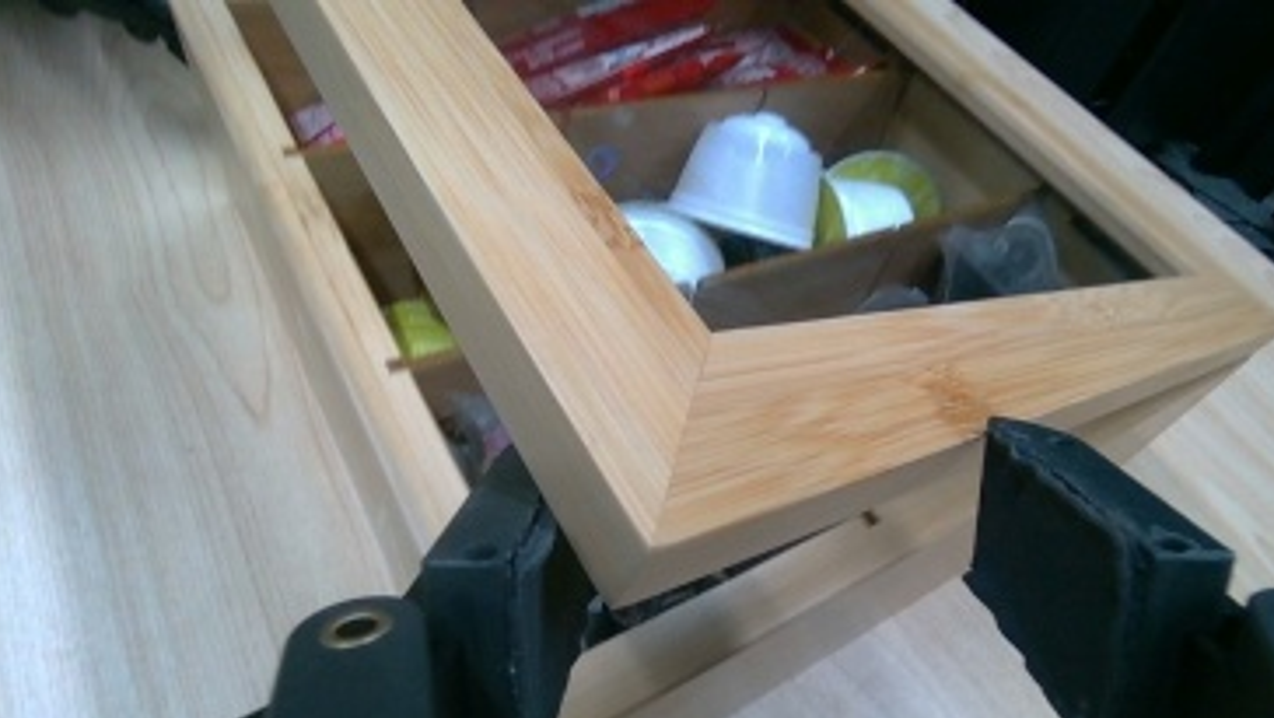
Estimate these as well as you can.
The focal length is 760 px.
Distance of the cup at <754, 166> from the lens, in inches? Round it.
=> 9 inches
